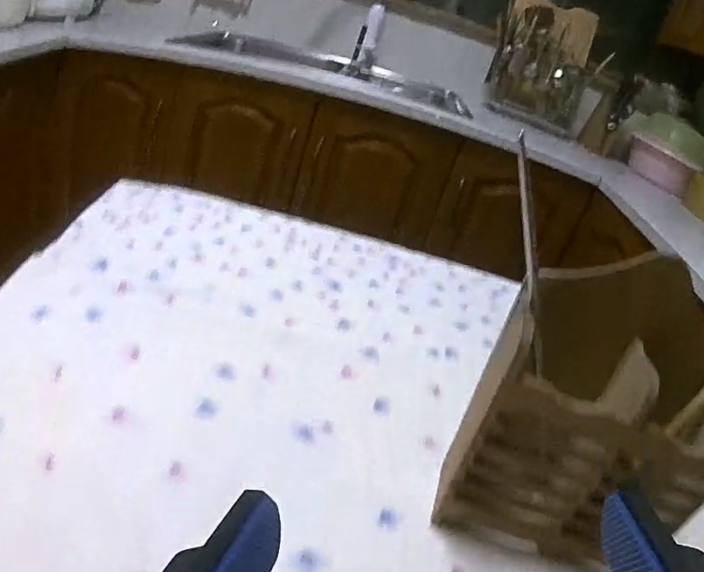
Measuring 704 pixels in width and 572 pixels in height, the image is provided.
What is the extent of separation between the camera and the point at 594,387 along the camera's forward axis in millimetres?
292

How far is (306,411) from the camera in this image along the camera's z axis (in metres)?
0.352

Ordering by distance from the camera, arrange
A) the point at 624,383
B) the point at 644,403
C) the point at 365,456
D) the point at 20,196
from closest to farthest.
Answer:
the point at 644,403 < the point at 624,383 < the point at 365,456 < the point at 20,196

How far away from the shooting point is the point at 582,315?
28.0 cm

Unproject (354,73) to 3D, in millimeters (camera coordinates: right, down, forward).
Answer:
(-9, -622, 1501)

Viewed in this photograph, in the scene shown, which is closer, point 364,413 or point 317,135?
point 364,413

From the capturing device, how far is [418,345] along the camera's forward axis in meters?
0.455

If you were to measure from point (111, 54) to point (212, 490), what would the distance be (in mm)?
1265

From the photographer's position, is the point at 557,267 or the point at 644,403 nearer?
the point at 644,403

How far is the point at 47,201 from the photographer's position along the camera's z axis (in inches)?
53.95

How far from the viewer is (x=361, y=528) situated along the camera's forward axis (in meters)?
0.280

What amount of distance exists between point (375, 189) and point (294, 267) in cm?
84.4

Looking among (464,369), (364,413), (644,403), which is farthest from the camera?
(464,369)

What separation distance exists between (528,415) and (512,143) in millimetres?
1119

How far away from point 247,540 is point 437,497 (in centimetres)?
23.6

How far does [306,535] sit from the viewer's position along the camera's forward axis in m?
0.267

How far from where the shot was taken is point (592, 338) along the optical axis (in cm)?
28.2

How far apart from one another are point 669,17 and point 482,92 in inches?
30.35

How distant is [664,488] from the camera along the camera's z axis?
24.1 centimetres

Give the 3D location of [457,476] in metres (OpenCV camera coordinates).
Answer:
(0.056, 0.102, 0.273)

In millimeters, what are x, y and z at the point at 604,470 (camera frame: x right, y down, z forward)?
(130, 95, 246)

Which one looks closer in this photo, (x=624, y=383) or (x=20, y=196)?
(x=624, y=383)

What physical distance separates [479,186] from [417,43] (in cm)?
65.0
